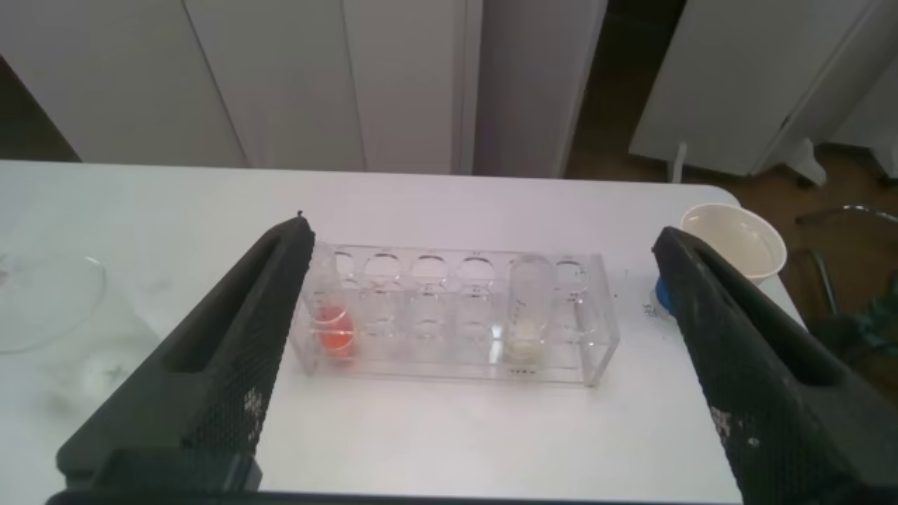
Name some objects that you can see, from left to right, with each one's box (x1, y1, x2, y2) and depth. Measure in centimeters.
clear acrylic tube rack: [289, 244, 619, 386], 33.3 cm
clear plastic vial: [302, 241, 354, 358], 33.7 cm
clear plastic vial: [504, 255, 554, 365], 29.1 cm
white paper cup: [681, 203, 787, 285], 35.0 cm

